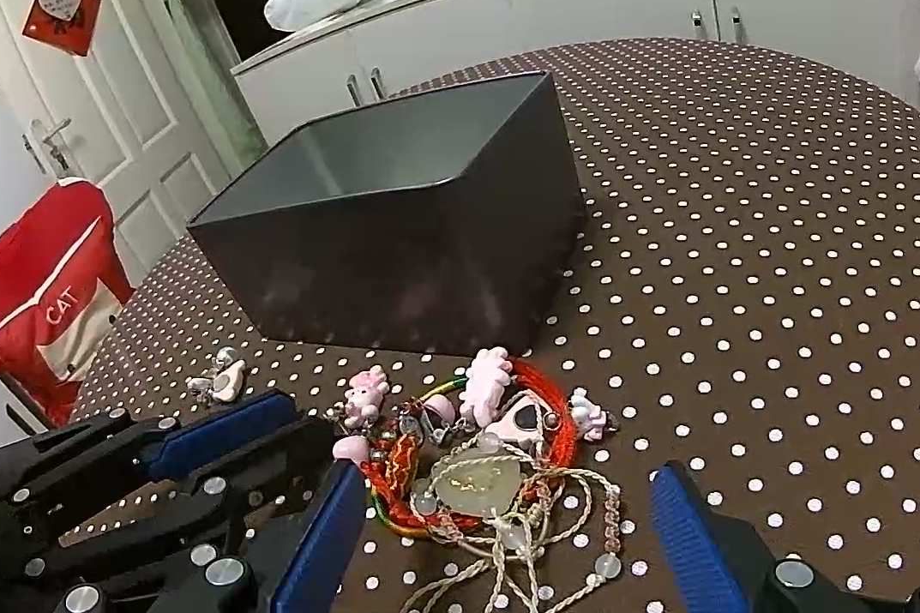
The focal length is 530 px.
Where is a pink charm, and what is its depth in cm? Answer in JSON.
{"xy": [487, 377], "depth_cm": 16.1}
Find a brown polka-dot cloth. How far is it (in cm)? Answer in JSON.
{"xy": [801, 300], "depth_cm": 15.8}
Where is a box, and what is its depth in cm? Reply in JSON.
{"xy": [420, 223], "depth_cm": 14.7}
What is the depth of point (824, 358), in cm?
14.0
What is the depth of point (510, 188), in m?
0.16
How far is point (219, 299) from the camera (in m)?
0.28
